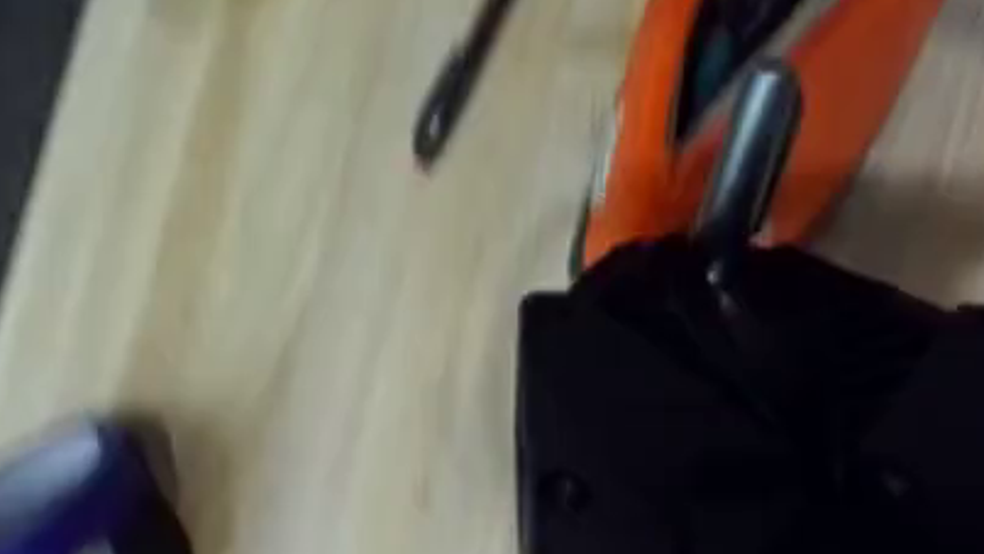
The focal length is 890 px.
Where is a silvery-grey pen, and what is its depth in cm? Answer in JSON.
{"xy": [748, 164], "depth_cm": 18.1}
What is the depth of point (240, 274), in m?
0.435
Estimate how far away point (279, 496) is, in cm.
41.4
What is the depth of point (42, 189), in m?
0.479
